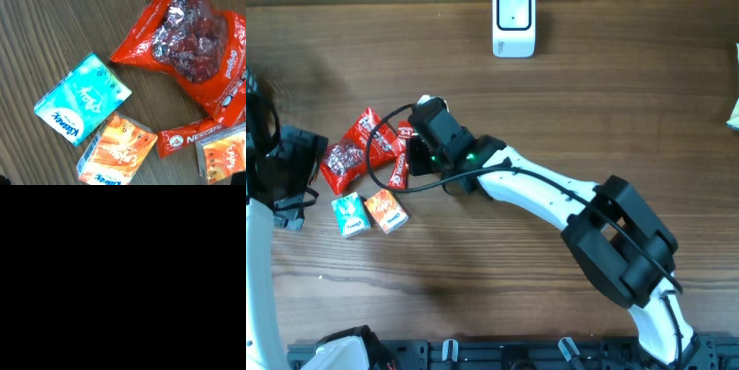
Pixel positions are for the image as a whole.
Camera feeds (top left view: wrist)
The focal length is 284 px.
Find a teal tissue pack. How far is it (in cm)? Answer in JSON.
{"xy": [82, 98], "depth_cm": 25.2}
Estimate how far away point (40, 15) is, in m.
0.252
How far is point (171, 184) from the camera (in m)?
0.339
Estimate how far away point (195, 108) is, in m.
0.325
